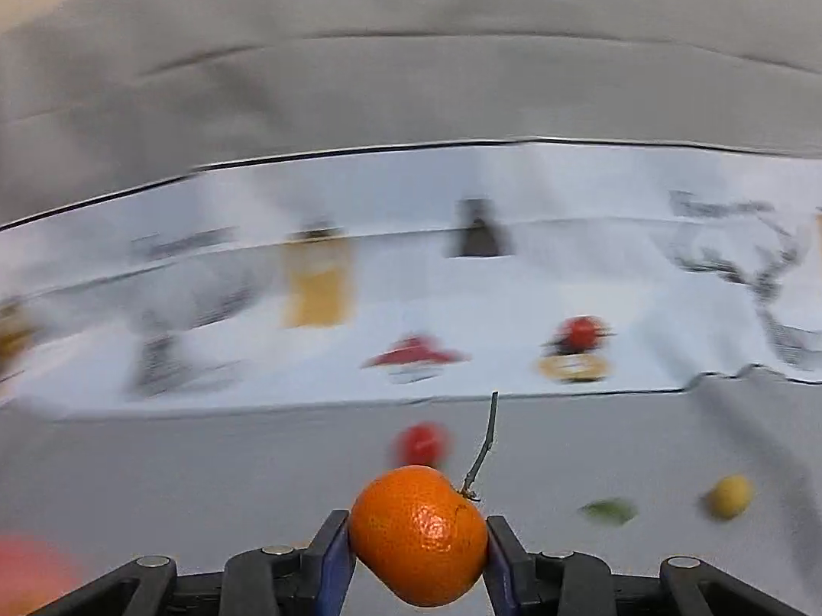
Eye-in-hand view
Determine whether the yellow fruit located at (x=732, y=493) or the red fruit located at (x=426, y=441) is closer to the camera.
yellow fruit
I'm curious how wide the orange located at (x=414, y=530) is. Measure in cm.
3.4
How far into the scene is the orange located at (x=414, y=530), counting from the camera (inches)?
4.9
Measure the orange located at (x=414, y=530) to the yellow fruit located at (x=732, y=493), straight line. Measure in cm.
28.2
